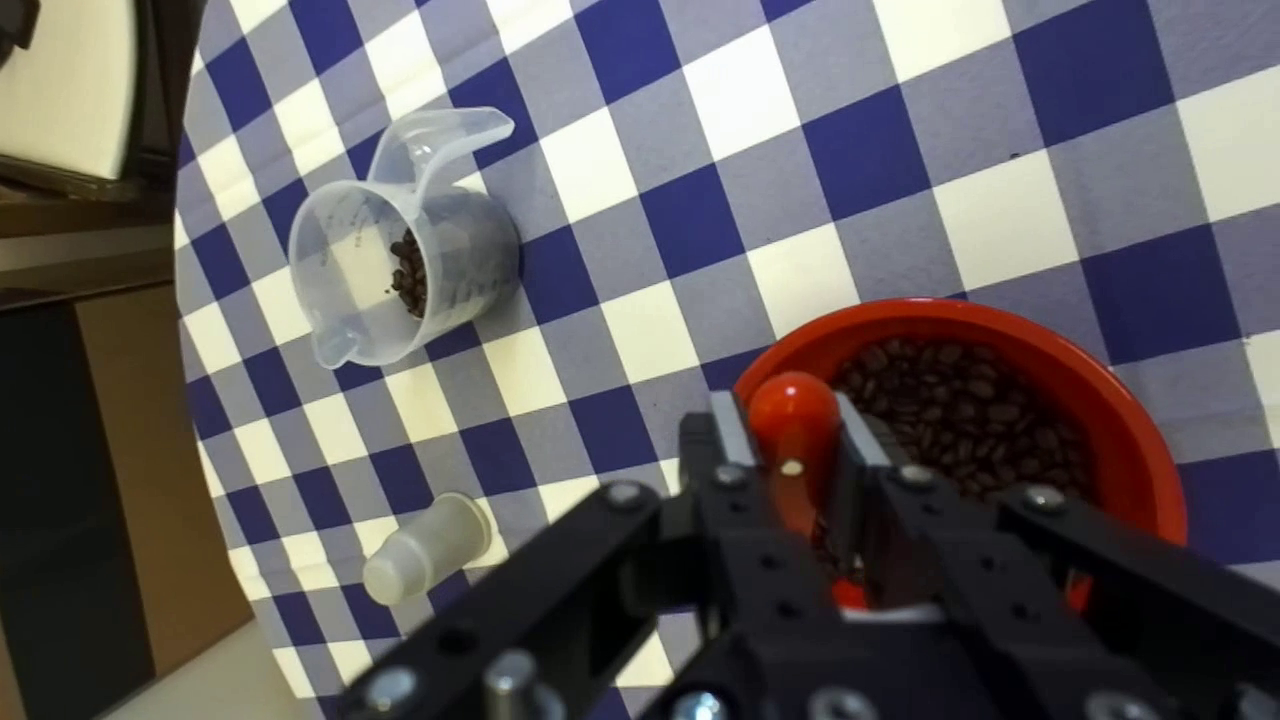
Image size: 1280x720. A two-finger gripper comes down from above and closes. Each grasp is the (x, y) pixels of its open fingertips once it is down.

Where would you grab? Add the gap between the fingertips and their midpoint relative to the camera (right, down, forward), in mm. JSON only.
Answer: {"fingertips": [[397, 493], [448, 613]], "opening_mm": 78, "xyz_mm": [-126, 114, 430]}

